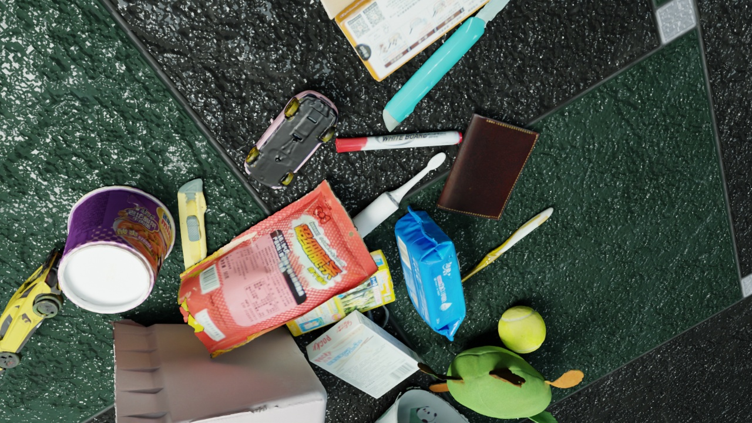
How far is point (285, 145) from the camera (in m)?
0.55
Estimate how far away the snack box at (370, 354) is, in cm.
71.7
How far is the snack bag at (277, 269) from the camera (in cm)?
59.7
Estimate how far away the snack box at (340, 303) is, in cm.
66.1
